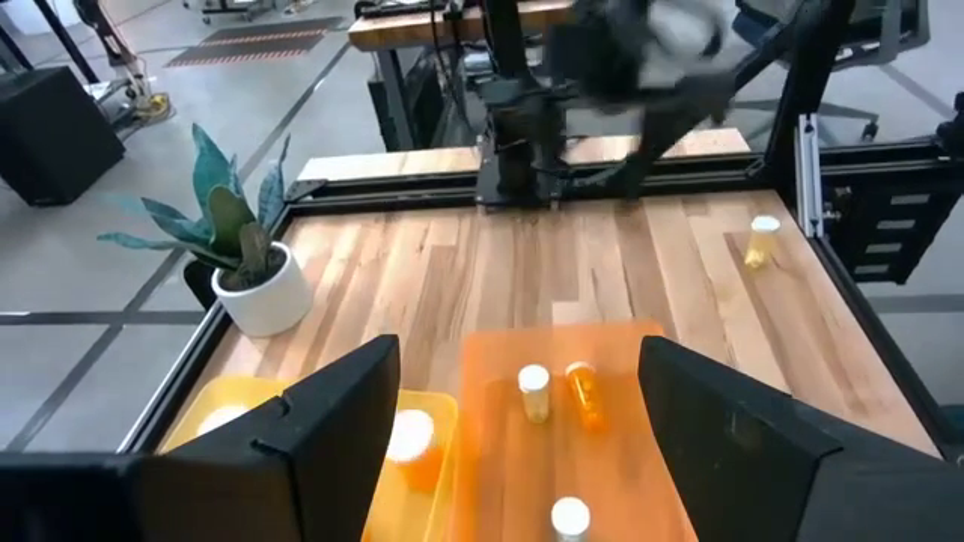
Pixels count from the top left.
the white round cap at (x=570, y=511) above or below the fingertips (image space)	below
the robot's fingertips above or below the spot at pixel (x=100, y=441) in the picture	above
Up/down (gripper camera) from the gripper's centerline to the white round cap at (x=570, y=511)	down
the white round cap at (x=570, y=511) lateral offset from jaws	5.0 cm right
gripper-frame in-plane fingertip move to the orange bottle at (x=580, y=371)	8.4 cm right, then 20.3 cm down
